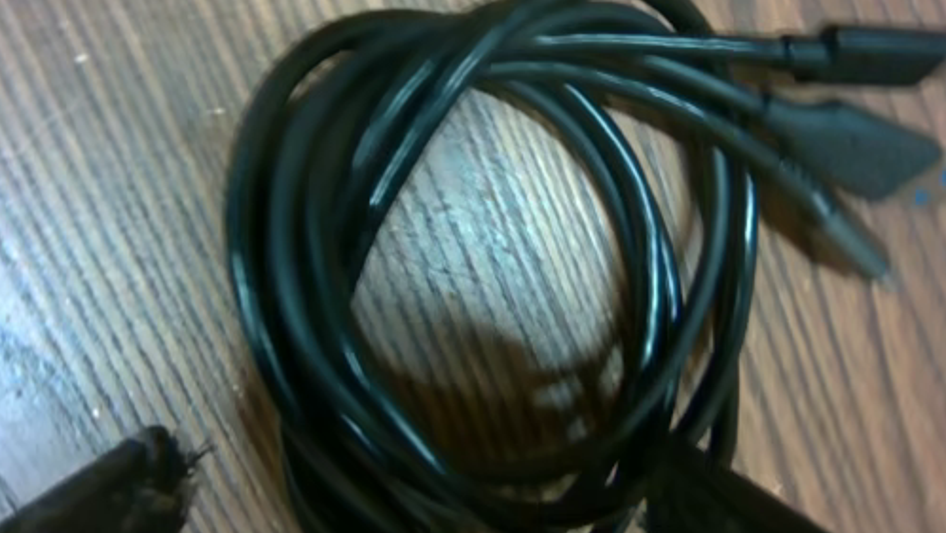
In the camera's picture, would you move the gripper up or down to point at the plug at [857, 55]?
Up in the wrist-cam view.
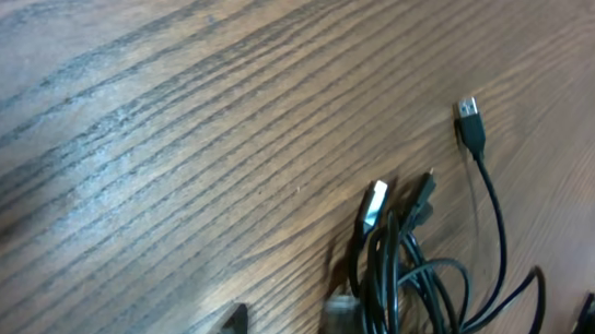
In the camera's picture, would you move the gripper up or down to point at the silver connector at [466, 105]?
Up in the wrist-cam view.
